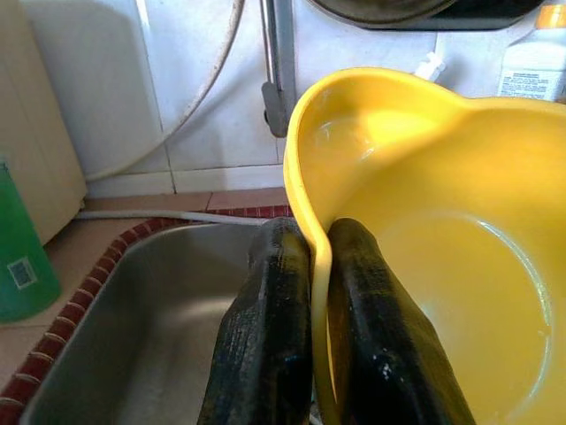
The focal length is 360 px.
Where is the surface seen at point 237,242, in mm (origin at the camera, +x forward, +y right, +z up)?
(478, -64, -43)

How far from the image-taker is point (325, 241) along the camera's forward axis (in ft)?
0.242

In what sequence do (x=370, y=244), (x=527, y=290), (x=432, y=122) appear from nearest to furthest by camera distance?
(x=370, y=244)
(x=432, y=122)
(x=527, y=290)

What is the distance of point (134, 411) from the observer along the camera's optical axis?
1.226 feet

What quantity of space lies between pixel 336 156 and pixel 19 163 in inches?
14.57

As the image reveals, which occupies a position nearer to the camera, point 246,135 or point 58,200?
point 58,200

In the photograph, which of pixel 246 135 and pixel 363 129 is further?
pixel 246 135

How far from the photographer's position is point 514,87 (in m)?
0.430

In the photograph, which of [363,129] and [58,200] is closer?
[363,129]

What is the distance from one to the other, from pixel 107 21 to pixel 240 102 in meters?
0.184

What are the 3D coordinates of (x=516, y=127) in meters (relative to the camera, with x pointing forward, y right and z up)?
(0.111, 0.072, 0.026)

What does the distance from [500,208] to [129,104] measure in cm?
46.9

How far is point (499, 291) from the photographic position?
13.4cm

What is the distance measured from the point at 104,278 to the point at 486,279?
364mm

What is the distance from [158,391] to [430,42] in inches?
21.34

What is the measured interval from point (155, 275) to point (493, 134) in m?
0.425

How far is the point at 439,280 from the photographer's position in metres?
0.134

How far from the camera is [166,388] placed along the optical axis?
41.5 cm

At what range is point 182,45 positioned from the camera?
449 mm

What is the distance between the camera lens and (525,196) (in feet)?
0.416

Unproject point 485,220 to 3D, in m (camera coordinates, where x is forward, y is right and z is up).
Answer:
(0.136, 0.076, -0.004)

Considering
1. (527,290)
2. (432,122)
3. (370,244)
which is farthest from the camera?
(527,290)

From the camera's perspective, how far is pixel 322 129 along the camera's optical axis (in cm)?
10.9
